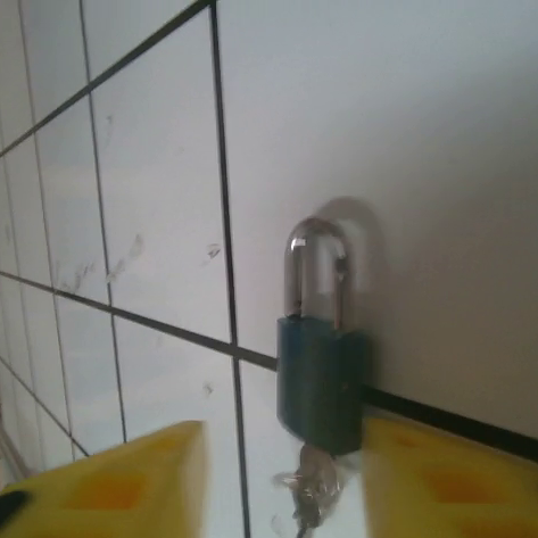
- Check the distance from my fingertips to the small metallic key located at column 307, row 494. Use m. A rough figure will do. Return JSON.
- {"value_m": 0.03}
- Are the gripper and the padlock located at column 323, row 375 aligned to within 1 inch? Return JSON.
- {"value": true}
